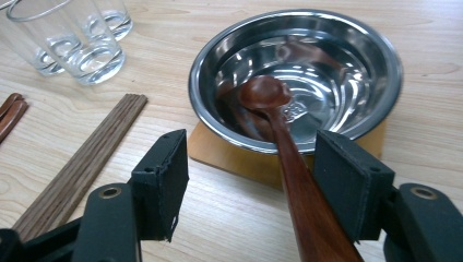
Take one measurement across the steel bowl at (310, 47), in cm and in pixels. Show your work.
Real size: about 13.1 cm
Opposite edges: (189, 81), (401, 81)
Size in pixels = 401 - 189 = 212 px
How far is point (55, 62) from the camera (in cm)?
29.4
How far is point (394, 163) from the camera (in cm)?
16.0
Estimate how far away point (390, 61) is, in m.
0.145
